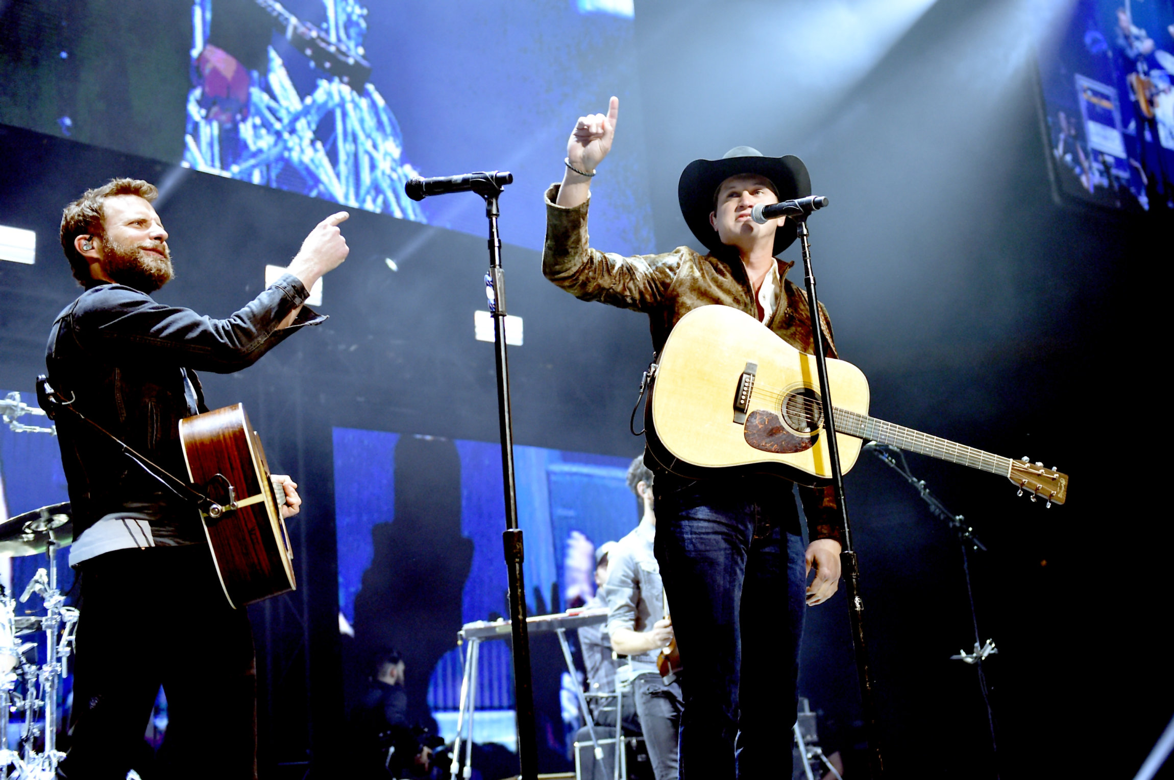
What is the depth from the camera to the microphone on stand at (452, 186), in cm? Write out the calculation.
Opposite edges: (404, 189), (512, 182)
Physical size across the line of sight ≈ 28.2 cm
Apparent size = √((512 - 404)² + (189 - 182)²) = 108 px
Focal length ≈ 810 px
Distance = focal length · physical size / apparent size = 810 · 28.2 / 108 = 211.5 cm
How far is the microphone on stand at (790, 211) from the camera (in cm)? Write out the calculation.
Opposite edges: (751, 216), (828, 202)
Physical size across the line of sight ≈ 22.5 cm
Apparent size = √((828 - 751)² + (216 - 202)²) = 78 px
Distance = focal length · physical size / apparent size = 810 · 22.5 / 78 = 233.7 cm
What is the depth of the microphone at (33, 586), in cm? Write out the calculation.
Opposite edges: (45, 568), (23, 602)
Physical size across the line of sight ≈ 21.4 cm
Apparent size = √((45 - 23)² + (602 - 568)²) = 40 px
Distance = focal length · physical size / apparent size = 810 · 21.4 / 40 = 433.4 cm
